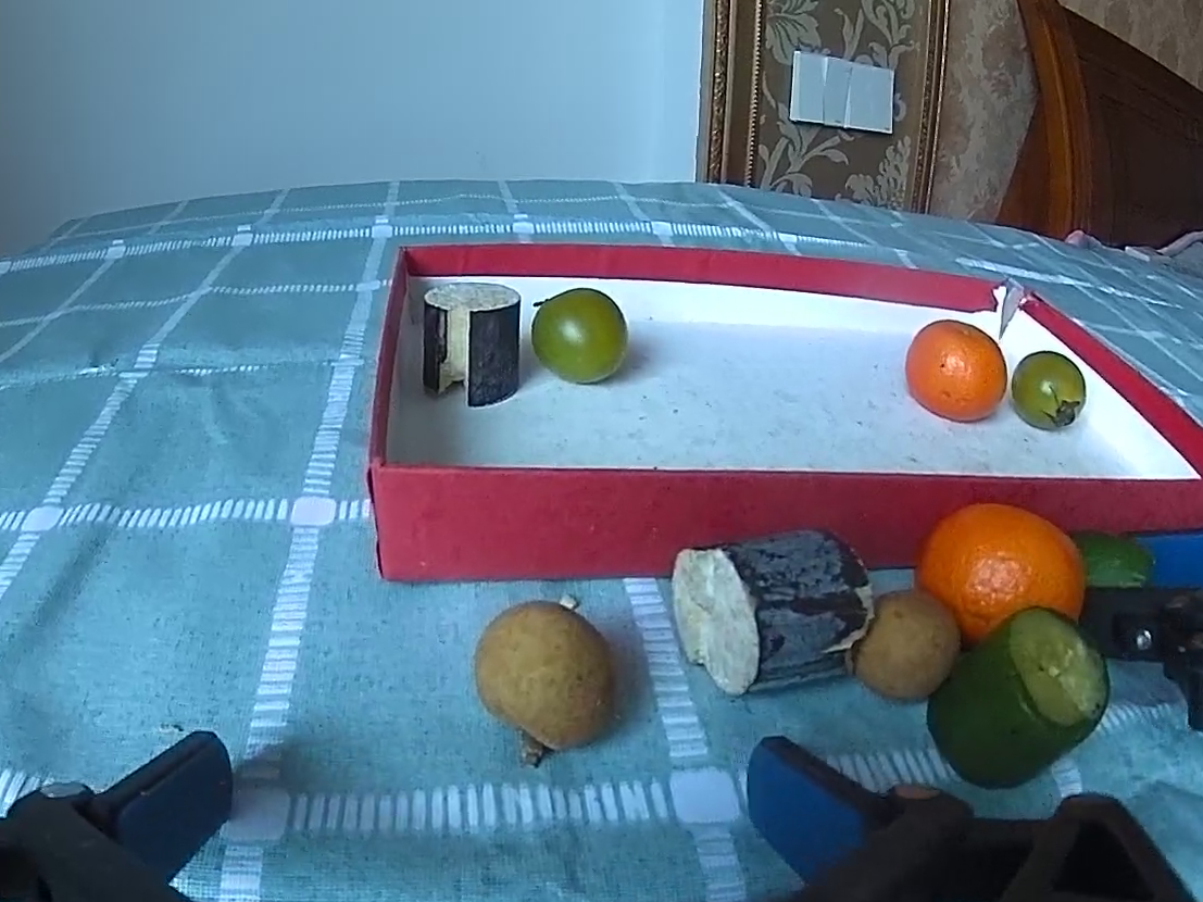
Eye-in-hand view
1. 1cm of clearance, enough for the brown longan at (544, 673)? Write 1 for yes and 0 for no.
0
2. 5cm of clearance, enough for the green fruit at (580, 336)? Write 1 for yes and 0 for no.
1
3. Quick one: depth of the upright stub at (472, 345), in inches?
10in
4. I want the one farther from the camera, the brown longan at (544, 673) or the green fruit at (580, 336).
the green fruit
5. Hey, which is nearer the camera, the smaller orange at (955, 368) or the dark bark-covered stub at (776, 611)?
the dark bark-covered stub
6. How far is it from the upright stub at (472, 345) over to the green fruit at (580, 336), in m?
0.04m
